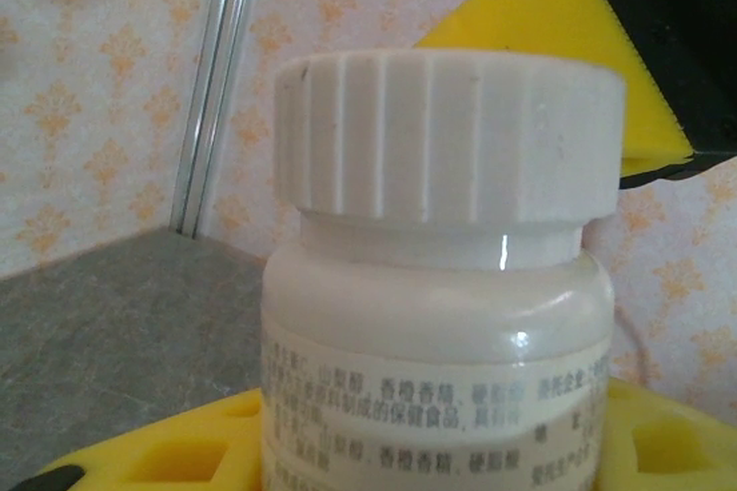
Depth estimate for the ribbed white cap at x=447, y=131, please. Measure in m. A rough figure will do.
0.05 m

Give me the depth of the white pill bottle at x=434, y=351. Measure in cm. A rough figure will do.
6 cm

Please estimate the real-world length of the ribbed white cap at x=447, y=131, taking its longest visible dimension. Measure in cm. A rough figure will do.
4 cm

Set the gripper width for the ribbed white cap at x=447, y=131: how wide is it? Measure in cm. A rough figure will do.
2 cm

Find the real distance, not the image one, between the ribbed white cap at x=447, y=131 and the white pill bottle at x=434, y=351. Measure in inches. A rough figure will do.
1 in

